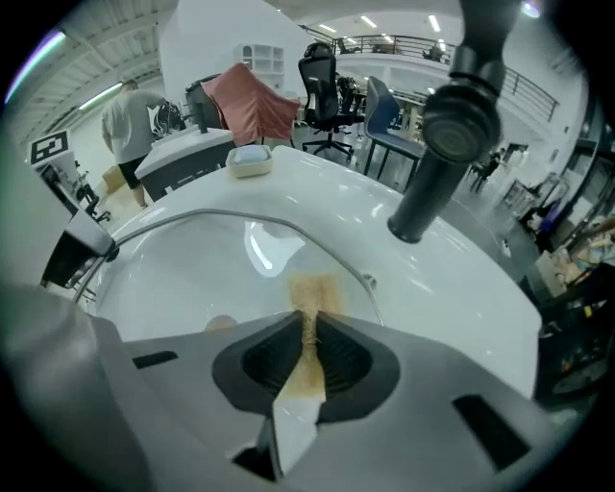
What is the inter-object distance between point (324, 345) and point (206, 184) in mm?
272

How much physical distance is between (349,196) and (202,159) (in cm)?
60.7

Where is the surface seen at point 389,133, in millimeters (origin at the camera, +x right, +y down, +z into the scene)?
(619, -857, 876)

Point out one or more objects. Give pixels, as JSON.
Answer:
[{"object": "glass", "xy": [211, 269]}]

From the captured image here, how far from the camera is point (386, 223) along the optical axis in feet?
0.506

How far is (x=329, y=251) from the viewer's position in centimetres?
16.1

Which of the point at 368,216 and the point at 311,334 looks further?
the point at 368,216

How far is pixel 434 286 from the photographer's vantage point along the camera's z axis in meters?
0.112

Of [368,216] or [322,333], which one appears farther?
[368,216]

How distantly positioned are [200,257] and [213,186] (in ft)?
0.360

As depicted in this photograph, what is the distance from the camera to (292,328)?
90 millimetres

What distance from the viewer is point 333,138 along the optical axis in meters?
1.680

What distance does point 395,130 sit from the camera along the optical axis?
3.115 feet

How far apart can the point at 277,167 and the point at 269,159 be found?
23 mm

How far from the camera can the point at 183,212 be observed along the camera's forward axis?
0.524 ft

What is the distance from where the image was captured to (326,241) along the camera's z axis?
0.164 metres

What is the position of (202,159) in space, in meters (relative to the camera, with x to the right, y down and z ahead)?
(-0.422, -0.334, 0.447)

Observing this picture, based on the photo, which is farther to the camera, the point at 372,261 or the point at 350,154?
the point at 350,154
